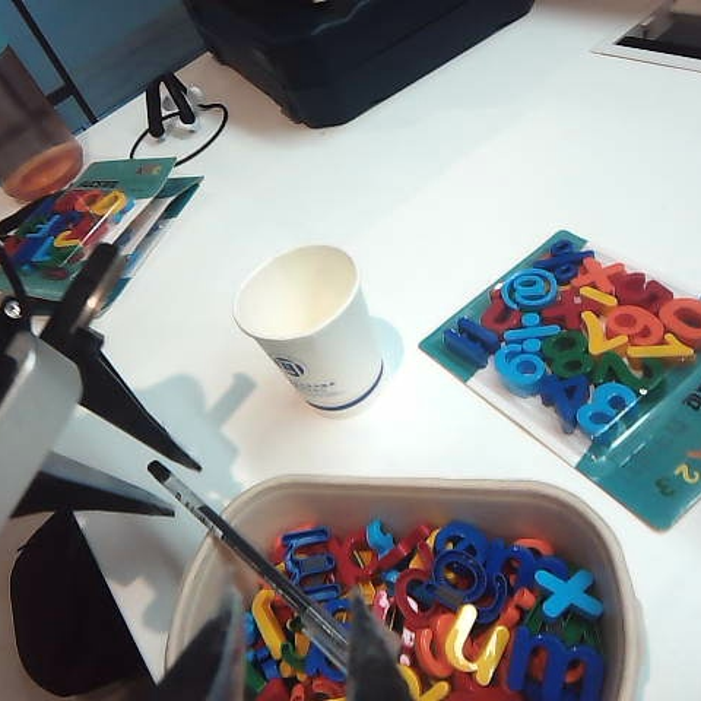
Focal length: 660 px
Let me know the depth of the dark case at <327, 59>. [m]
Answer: From where the picture was taken, the dark case at <327, 59> is about 0.591 m away.
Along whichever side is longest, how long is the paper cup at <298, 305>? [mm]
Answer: The longest visible dimension of the paper cup at <298, 305> is 96 mm.
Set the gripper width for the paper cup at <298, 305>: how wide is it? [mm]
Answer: Edge to edge, the paper cup at <298, 305> spans 62 mm.
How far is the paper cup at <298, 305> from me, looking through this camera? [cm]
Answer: The camera sees the paper cup at <298, 305> at a depth of 39.9 cm.
